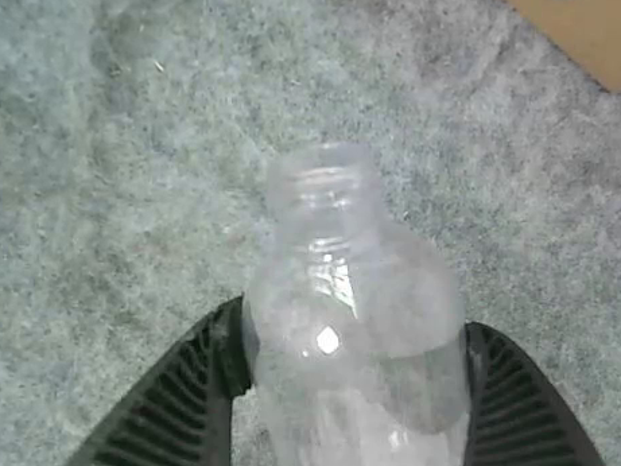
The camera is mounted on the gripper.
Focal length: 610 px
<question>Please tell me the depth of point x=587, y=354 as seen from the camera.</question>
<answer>18.0 cm.</answer>
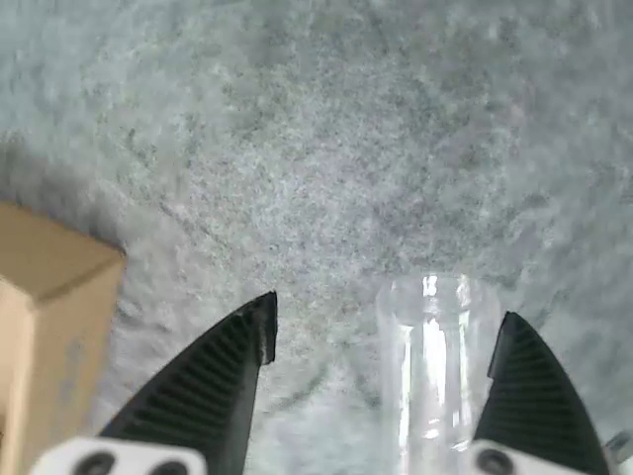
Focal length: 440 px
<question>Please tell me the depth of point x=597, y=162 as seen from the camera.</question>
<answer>15.8 cm.</answer>
